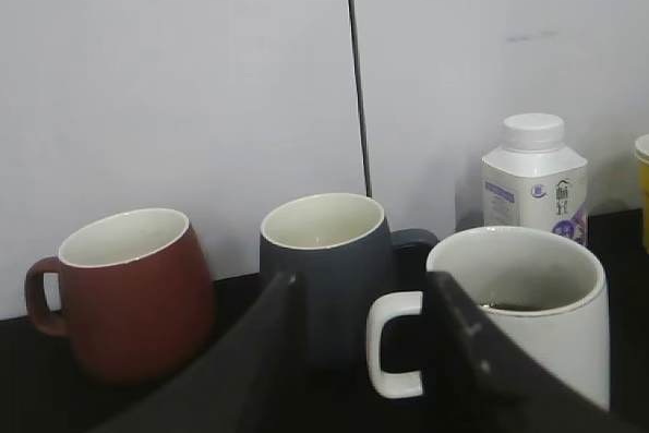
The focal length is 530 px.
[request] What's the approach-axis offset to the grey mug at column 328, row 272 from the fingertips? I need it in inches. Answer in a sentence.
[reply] In the pointing direction, the distance still to close between the jaws and the grey mug at column 328, row 272 is 6.3 in.
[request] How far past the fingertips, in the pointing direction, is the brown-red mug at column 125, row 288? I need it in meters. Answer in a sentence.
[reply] The approach-axis offset between the TCP and the brown-red mug at column 125, row 288 is 0.165 m.
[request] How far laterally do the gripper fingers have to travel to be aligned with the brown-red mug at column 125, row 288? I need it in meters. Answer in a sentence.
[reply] To line the gripper up with the brown-red mug at column 125, row 288, it needs to move 0.132 m left.
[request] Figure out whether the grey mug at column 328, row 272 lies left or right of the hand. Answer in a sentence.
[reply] The grey mug at column 328, row 272 lies to the gripper's left.
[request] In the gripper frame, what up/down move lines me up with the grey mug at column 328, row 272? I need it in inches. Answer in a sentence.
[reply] In the gripper's own frame, the vertical correction needed to align with the grey mug at column 328, row 272 is 3.5 in down.
